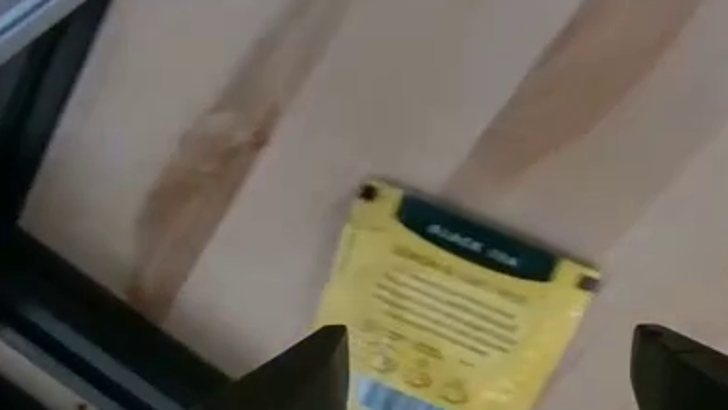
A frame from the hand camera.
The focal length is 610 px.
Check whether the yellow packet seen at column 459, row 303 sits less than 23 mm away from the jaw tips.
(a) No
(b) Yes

(a) No

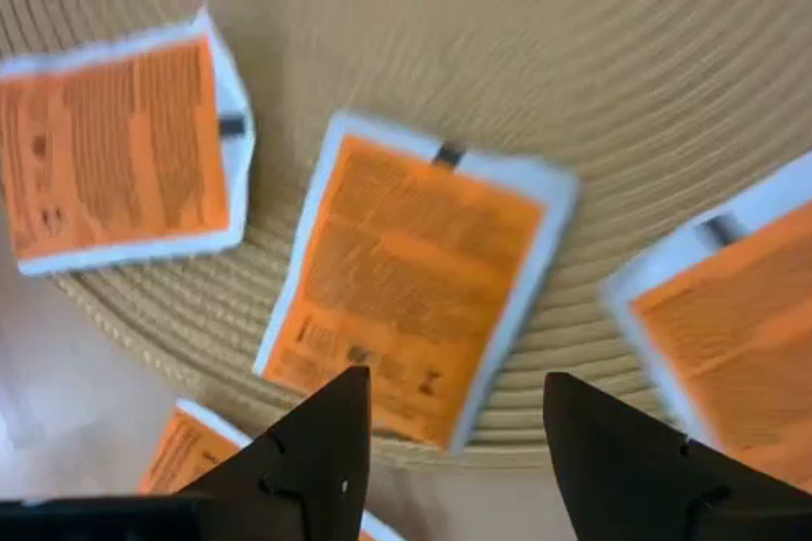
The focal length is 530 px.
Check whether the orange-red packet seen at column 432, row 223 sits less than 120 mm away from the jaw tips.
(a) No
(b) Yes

(b) Yes

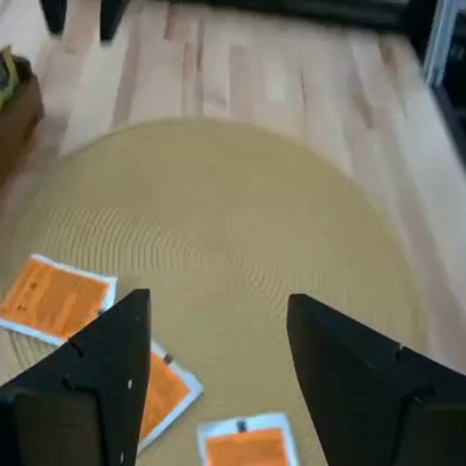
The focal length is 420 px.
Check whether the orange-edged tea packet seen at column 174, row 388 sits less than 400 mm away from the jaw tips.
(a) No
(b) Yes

(b) Yes

